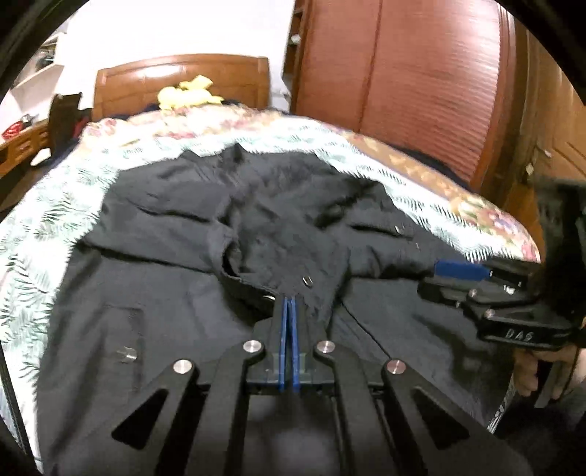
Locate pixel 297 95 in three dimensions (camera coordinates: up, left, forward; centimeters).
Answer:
(112.1, -4.7, 143.3)

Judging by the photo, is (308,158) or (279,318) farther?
(308,158)

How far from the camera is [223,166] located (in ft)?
1.45

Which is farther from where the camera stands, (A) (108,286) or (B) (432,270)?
(B) (432,270)

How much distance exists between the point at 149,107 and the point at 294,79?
1.06m

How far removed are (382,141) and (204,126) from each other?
88.3cm

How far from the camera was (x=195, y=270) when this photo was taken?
0.701 ft

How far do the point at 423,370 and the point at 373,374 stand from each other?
11.3cm

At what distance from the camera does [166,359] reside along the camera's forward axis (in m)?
0.13

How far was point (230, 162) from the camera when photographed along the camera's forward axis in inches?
17.71

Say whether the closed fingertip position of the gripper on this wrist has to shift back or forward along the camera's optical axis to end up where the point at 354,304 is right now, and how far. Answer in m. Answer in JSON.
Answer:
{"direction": "forward", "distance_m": 0.063}

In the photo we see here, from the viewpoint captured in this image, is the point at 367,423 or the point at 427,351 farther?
the point at 427,351

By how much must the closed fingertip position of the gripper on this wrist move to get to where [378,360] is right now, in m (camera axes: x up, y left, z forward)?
(-0.054, -0.066, 0.014)

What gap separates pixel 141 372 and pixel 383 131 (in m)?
1.14

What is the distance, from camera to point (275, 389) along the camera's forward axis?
61mm

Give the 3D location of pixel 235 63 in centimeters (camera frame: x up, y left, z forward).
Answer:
(144.6, 44.6, 133.3)

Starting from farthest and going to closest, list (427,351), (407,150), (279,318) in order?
(407,150), (427,351), (279,318)

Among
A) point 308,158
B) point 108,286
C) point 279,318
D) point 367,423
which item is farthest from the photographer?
point 308,158

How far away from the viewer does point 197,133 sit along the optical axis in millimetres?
820

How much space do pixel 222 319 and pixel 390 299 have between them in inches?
6.14

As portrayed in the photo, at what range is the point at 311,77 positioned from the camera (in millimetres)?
1239

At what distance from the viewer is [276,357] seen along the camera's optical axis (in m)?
0.07

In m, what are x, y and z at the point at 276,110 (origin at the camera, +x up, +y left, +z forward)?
(1.019, 0.109, 1.501)

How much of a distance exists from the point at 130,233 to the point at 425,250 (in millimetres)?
353

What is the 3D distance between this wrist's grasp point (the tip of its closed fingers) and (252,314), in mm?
61

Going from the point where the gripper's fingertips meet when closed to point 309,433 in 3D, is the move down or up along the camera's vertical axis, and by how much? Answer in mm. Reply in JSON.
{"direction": "down", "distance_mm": 80}

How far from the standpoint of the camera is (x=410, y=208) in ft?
1.38
